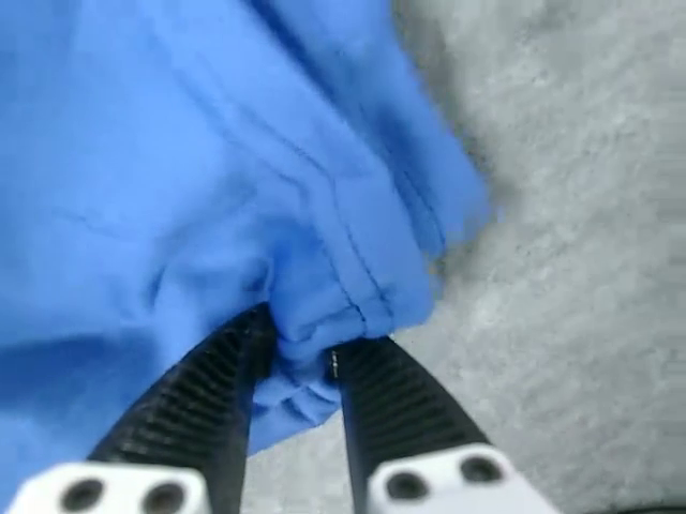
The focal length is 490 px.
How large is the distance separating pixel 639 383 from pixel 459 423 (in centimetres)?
7.7

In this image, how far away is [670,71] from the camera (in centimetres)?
10.5

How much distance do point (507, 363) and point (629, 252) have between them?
4.2cm

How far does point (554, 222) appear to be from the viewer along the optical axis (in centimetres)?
11.9

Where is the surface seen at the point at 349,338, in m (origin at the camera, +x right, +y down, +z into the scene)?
(0.003, 0.021, 0.115)

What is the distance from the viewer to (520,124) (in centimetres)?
11.2

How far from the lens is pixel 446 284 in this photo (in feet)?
0.421

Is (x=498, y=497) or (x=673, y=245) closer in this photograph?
(x=498, y=497)

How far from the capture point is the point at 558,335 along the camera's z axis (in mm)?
131

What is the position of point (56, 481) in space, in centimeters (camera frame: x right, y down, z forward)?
(-4.1, 3.4, 7.1)

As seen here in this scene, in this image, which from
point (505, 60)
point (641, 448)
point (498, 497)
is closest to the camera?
point (498, 497)

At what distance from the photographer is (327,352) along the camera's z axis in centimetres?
11.7

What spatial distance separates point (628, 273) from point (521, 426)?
0.053m

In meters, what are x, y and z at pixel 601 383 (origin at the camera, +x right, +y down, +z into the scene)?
(0.073, 0.036, 0.134)

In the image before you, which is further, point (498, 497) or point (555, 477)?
point (555, 477)

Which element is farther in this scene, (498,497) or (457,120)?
(457,120)

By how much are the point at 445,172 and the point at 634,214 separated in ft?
0.157

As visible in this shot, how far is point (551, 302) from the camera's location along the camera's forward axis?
0.418 feet

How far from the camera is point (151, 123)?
115mm

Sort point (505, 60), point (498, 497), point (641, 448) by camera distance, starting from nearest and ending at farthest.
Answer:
point (498, 497) → point (505, 60) → point (641, 448)

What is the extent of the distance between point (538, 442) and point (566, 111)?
3.69 inches

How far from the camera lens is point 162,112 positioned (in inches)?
4.48

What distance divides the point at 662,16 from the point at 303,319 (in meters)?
0.101
